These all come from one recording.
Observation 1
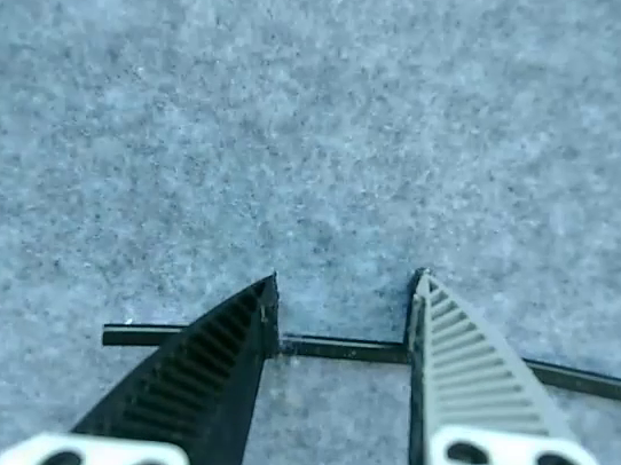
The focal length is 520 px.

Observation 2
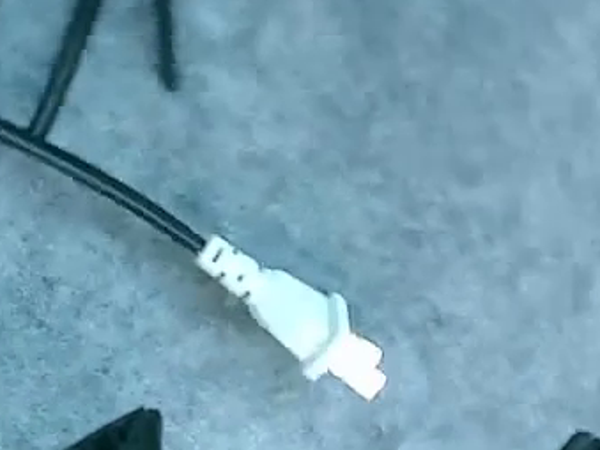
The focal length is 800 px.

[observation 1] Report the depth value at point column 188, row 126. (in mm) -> Its depth is about 126 millimetres.
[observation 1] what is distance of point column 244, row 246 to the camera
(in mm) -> The depth is 132 millimetres.
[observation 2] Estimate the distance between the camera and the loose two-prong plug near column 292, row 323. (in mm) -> 188 millimetres from the camera.
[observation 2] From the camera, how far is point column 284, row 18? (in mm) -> Estimated at 179 millimetres.
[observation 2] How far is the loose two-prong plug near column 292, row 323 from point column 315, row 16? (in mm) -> The distance is about 69 millimetres.
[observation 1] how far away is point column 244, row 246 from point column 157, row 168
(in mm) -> Roughly 29 millimetres in a straight line.
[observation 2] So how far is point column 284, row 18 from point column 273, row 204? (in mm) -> approx 42 millimetres
